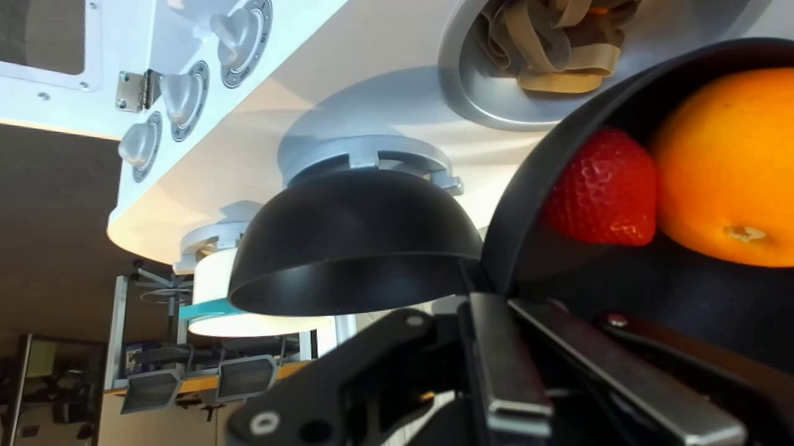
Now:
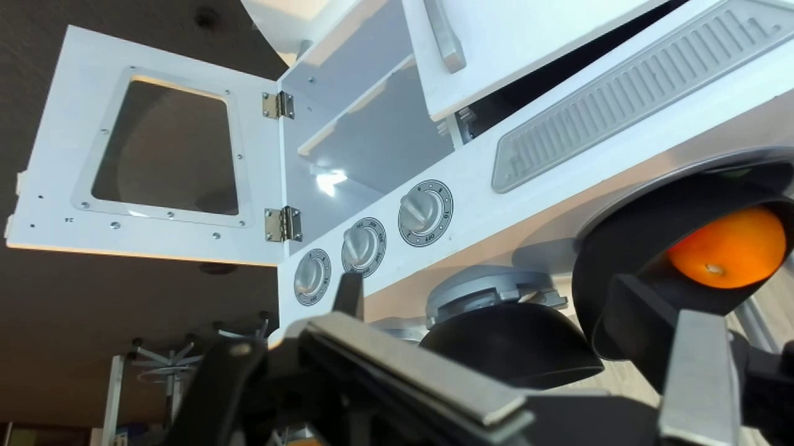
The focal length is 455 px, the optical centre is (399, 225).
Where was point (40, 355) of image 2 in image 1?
[44, 272]
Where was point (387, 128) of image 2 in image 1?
out of view
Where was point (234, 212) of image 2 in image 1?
[78, 71]
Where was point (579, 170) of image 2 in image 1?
out of view
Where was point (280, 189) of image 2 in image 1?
[144, 49]
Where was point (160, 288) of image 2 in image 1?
hidden
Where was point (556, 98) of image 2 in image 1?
out of view
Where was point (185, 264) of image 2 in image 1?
hidden
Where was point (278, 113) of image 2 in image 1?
out of view
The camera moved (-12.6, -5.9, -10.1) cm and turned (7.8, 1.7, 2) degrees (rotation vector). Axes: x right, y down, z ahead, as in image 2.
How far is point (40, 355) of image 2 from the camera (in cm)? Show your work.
Same point in image 1: (44, 272)
Lens distortion: small
Without the rotation = (44, 272) rotated by (-7.8, -1.7, -2) degrees = (15, 351)
Shift in x = 15 − 40 = -25 px
Pixels from centre = 15 − 399 = -384 px
Depth = (focal length × move right − pixels from centre × move ahead) ÷ shift = (455 × (-12.6) − (-384) × (-10.1)) ÷ (-25) = (-5733 − 3878.4) ÷ (-25) = -9611.4 ÷ (-25) = 384.5 cm
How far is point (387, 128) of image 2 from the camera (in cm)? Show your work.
Same point in image 1: out of view, so can't triangulate
Depth by eye ≈ 56.0 cm
